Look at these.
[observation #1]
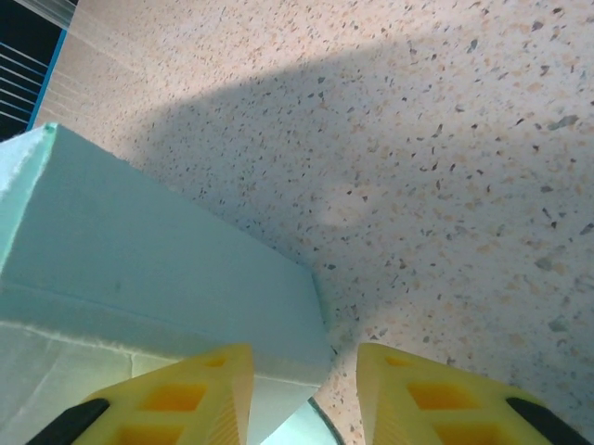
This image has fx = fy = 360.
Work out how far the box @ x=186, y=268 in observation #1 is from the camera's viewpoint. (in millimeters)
I'd estimate 98 mm.
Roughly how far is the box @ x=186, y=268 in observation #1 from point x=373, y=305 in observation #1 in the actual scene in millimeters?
Close to 71 mm.
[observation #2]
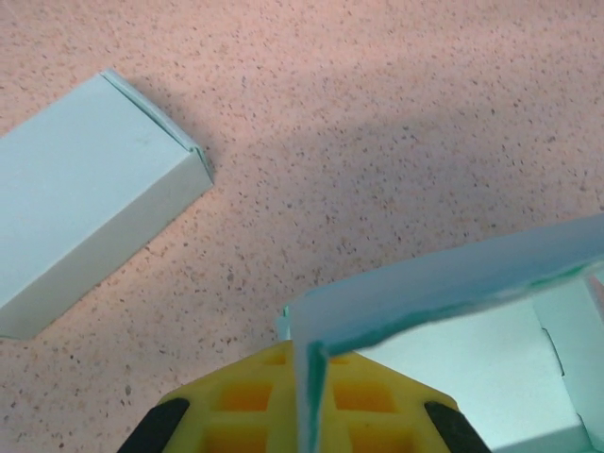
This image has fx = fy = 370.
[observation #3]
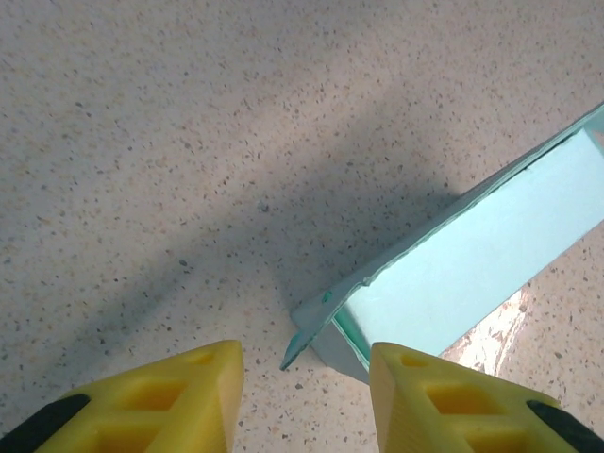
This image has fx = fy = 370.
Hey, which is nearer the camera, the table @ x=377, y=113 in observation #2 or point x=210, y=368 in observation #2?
Point x=210, y=368 in observation #2 is nearer.
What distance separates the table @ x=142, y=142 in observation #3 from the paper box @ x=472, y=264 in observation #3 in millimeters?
approx 227 mm
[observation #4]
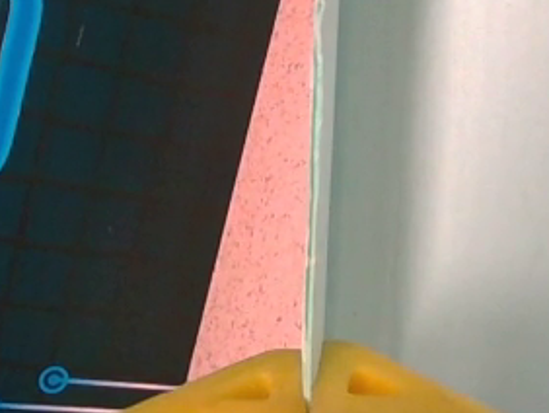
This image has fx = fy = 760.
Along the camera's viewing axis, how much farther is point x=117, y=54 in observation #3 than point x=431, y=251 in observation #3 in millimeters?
Approximately 135 mm.
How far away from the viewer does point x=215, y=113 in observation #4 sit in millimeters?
Somewhere near 484 mm.
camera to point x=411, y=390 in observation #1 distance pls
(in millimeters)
70 mm or so.
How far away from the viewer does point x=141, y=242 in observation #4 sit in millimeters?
Somewhere near 488 mm.
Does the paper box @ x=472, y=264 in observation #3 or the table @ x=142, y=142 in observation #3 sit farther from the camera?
The table, it's more distant.
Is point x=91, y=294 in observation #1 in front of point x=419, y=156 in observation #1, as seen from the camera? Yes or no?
Yes.
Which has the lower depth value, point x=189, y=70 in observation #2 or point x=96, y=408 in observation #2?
I'd say point x=96, y=408 in observation #2.
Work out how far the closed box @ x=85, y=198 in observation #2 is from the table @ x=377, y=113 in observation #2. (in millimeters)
Roughly 213 mm in a straight line.
